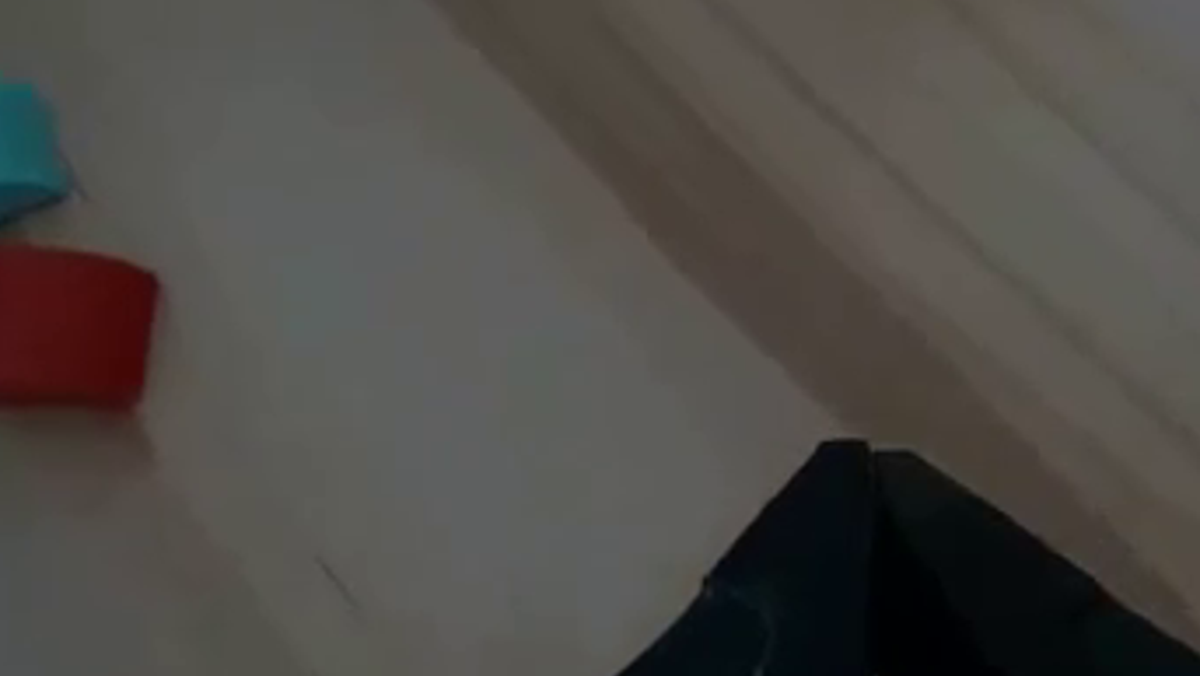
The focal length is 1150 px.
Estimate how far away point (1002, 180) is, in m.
0.259
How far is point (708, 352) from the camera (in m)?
0.249
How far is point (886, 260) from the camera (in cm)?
25.4
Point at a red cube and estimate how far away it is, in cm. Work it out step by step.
Position in the image: (54, 320)
Edges: (43, 405), (67, 250)
Apparent size = sqrt((67 - 43)^2 + (405 - 250)^2) = 157 px
Actual size ≈ 3.3 cm
Distance from the camera = focal length * actual size / apparent size = 1150 * 3.3 / 157 = 24.2 cm
